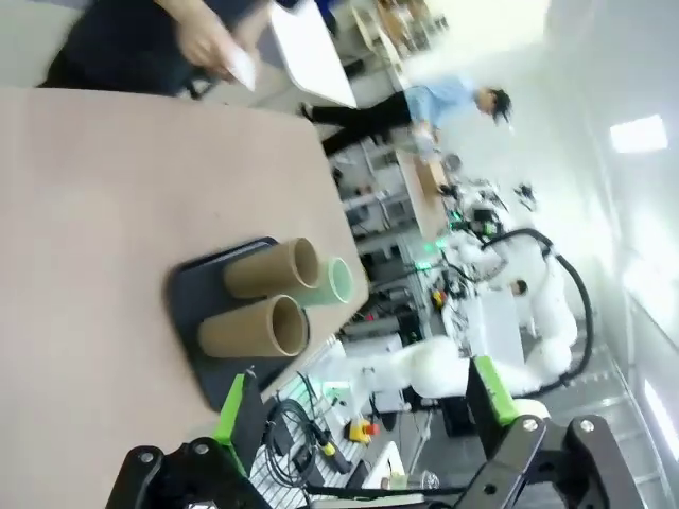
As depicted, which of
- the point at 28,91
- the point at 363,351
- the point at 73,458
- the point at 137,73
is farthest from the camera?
the point at 363,351

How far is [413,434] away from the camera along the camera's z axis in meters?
3.752

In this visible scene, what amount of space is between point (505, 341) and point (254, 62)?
222.9 centimetres

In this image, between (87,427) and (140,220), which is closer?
(87,427)

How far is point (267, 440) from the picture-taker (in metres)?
0.831

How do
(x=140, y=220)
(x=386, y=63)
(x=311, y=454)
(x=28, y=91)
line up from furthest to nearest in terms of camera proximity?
(x=386, y=63), (x=311, y=454), (x=140, y=220), (x=28, y=91)

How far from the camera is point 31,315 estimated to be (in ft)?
1.130

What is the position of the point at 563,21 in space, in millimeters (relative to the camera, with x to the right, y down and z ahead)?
(2257, -2349, 2819)

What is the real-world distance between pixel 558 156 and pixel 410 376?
14.134 ft

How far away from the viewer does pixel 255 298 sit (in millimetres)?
711

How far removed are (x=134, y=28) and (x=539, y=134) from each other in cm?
471.6

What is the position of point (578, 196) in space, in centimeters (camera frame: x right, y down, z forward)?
(303.6, -76.8, 412.2)

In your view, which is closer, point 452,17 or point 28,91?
point 28,91

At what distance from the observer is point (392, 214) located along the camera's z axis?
3.094 m

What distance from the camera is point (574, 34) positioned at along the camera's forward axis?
2761 mm

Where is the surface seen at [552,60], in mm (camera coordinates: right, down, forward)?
(2436, -2229, 3463)

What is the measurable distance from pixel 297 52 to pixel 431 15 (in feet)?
13.868

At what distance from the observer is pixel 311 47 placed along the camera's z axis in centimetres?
139.0

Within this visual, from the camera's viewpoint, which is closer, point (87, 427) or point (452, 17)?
point (87, 427)

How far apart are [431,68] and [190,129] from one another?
3.934 m

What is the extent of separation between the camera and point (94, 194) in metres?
0.461

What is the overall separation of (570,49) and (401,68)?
1.834m

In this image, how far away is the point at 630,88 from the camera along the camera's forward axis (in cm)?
228.6
